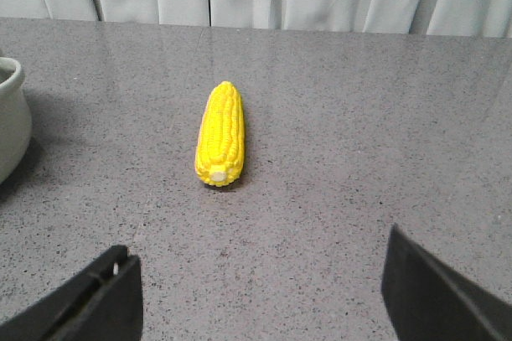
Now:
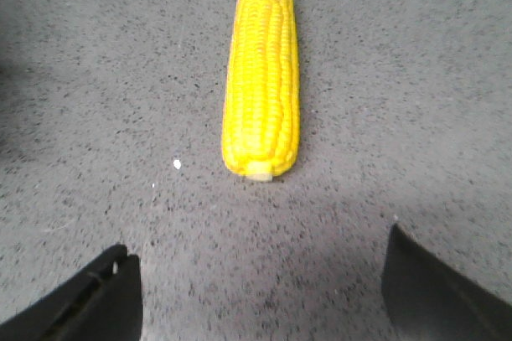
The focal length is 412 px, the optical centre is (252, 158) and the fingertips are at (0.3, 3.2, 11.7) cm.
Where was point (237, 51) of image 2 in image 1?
[206, 116]
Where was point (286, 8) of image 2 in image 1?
[236, 100]
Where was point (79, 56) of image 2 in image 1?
[104, 133]
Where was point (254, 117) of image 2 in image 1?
[214, 140]
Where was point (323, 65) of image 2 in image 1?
[262, 136]
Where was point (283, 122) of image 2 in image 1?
[232, 144]
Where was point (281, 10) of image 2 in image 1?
[233, 100]
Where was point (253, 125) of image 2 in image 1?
[213, 143]
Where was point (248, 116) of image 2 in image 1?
[210, 140]
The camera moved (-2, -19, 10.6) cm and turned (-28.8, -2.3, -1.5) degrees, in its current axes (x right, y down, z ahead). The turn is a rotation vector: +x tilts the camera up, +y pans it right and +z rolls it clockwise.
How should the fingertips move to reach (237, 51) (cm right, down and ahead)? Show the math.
Match in image 1: (206, 116)
Lens distortion: small
Corrected for the turn = (206, 116) rotated by (28.8, 2.3, 1.5) degrees = (220, -127)
Parallax in y = -127 - 51 = -178 px
Pixels from centre = -127 - 158 = -285 px
Depth = (focal length × move down - pixels from centre × move ahead) / parallax = (412 × (-19) - (-285) × 10.6) / (-178) = (-7828 - (-3021)) / (-178) = -4807 / (-178) = 27.0 cm
Right of the camera = (x - centre x) × depth / focal length = (237 - 252) × 27.0 / 412 = -1.0 cm
Down from the camera = (y - centre y) × depth / focal length = (51 - 158) × 27.0 / 412 = -7.0 cm
From the fingertips = (right, down, depth) - fingertips = (-1.0, -7.0, 27.0) - (0.3, 3.2, 11.7) = (-1.3, -10.2, 15.3) cm
Between the fingers? no
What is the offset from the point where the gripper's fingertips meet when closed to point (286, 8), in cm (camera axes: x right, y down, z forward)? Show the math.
Match in image 1: (236, 100)
Lens distortion: small
Corrected for the turn = (236, 100) rotated by (28.8, 2.3, 1.5) degrees = (256, -151)
Parallax in y = -151 - 8 = -159 px
Pixels from centre = -151 - 158 = -309 px
Depth = (focal length × move down - pixels from centre × move ahead) / parallax = (412 × (-19) - (-309) × 10.6) / (-159) = (-7828 - (-3275.4)) / (-159) = -4552.6 / (-159) = 28.6 cm
Right of the camera = (x - centre x) × depth / focal length = (286 - 252) × 28.6 / 412 = 2.4 cm
Down from the camera = (y - centre y) × depth / focal length = (8 - 158) × 28.6 / 412 = -10.4 cm
From the fingertips = (right, down, depth) - fingertips = (2.4, -10.4, 28.6) - (0.3, 3.2, 11.7) = (2.1, -13.6, 16.9) cm
Between the fingers? no
